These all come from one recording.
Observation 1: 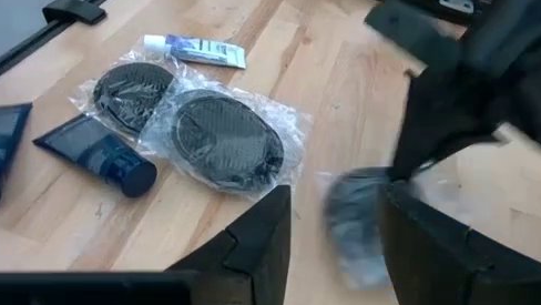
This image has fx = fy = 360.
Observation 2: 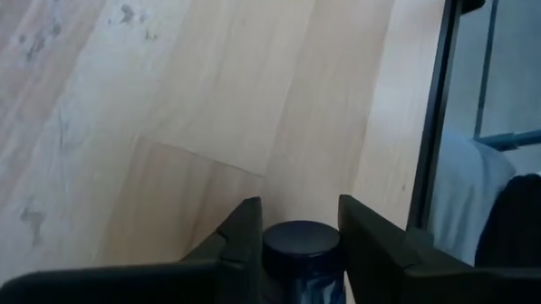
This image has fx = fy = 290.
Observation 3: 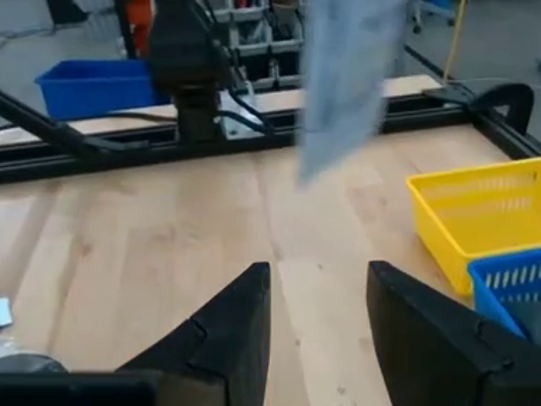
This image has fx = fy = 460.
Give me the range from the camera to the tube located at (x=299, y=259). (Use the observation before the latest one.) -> Roughly 8.2 cm from the viewpoint.
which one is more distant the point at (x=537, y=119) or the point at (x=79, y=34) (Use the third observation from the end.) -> The point at (x=79, y=34), by depth.
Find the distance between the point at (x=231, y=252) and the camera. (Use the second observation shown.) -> Its depth is about 6.5 cm.
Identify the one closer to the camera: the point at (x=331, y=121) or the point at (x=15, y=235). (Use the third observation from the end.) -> The point at (x=15, y=235), it seems.
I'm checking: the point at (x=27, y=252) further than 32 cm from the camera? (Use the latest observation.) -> Yes
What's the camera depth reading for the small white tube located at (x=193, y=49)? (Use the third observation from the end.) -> Roughly 36.0 cm.
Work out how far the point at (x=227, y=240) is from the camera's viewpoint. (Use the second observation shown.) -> 7.1 cm, roughly.
